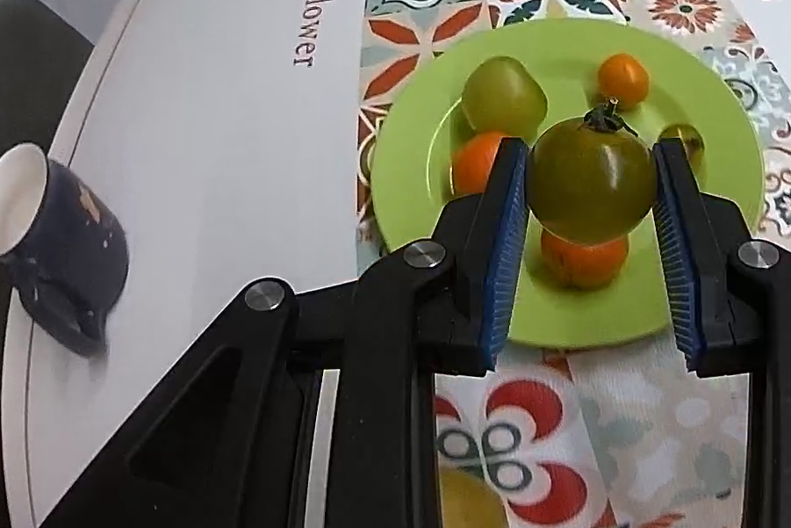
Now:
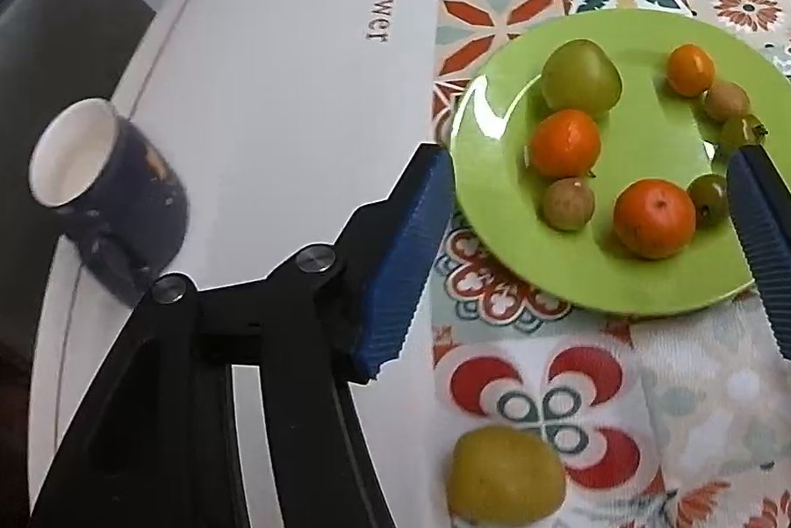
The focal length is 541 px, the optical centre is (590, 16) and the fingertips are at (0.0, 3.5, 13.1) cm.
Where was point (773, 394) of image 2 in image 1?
[724, 418]
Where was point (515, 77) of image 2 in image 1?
[438, 100]
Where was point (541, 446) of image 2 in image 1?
[480, 485]
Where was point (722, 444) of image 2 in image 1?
[674, 474]
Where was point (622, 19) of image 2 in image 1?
[549, 30]
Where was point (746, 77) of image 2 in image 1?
[682, 85]
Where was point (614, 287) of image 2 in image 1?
[548, 319]
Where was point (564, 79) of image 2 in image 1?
[485, 99]
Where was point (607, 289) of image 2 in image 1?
[541, 321]
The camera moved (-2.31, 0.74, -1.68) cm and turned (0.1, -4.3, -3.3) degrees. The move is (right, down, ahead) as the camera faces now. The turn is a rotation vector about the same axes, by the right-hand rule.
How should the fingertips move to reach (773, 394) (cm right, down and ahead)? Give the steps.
Match in image 1: (724, 418)
Lens distortion: too large to triangulate
Depth by eye ~ 20.6 cm
Right of the camera ~ 9.0 cm
Down from the camera ~ 18.5 cm
Offset = (right, down, depth) - fingertips = (9.0, 18.5, 20.6) - (0.0, 3.5, 13.1) = (9.0, 15.0, 7.5) cm
Between the fingers? no
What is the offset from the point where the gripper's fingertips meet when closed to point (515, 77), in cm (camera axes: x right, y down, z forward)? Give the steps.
Match in image 1: (438, 100)
Lens distortion: too large to triangulate
Depth by eye ~ 34.2 cm
Right of the camera = (x - centre x) * depth / focal length = (515 - 590) * 34.2 / 541 = -4.7 cm
Down from the camera = (y - centre y) * depth / focal length = (77 - 16) * 34.2 / 541 = 3.9 cm
Offset = (right, down, depth) - fingertips = (-4.7, 3.9, 34.2) - (0.0, 3.5, 13.1) = (-4.7, 0.4, 21.1) cm
Between the fingers? no
